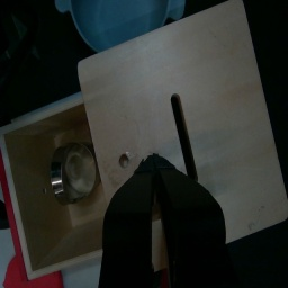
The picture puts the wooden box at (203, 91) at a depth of 142 millimeters.
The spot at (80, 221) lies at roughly 246 millimeters from the camera.
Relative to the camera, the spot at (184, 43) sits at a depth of 143 millimeters.
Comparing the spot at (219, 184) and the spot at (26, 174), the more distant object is the spot at (26, 174).
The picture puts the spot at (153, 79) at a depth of 143 millimeters.
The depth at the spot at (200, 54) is 142 millimeters.
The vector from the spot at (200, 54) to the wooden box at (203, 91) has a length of 23 millimeters.
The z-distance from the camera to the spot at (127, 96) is 145 millimeters.
